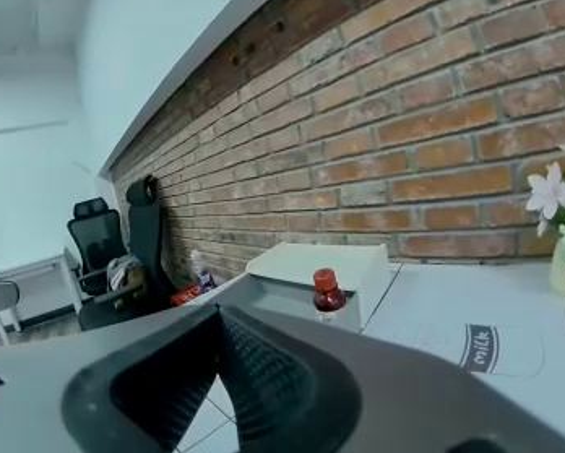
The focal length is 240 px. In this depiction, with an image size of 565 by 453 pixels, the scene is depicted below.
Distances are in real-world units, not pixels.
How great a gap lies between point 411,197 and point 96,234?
250.6 cm

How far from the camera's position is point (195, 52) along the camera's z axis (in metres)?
0.605

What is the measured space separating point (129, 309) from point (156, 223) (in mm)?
511

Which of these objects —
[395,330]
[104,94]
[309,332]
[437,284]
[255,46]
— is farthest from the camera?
[104,94]

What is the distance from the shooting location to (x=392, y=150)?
1.611 feet

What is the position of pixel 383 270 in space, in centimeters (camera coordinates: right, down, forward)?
(18.7, 8.2, 46.1)

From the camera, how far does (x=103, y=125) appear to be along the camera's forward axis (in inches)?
56.67

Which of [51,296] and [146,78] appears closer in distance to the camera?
[146,78]

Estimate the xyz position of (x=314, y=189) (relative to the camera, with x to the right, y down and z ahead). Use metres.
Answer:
(0.084, -0.095, 0.646)

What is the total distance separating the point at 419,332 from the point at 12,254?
3165 millimetres

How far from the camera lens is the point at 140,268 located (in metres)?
1.237

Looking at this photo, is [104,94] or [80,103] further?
[80,103]

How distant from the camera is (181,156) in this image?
104.7cm

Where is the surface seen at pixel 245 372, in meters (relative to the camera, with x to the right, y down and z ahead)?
(-0.012, 0.058, 0.092)

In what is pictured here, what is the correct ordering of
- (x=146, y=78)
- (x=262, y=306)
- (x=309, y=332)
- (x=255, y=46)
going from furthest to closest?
(x=146, y=78) > (x=255, y=46) > (x=262, y=306) > (x=309, y=332)

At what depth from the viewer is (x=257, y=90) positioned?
2.116ft

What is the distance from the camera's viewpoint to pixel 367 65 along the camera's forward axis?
0.450 m

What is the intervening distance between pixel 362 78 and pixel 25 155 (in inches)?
122.42

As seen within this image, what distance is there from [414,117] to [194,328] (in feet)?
1.694

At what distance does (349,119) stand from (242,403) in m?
0.552

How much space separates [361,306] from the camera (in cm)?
38.1

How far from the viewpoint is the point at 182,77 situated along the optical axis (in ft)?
2.446

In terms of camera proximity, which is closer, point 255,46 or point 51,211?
point 255,46
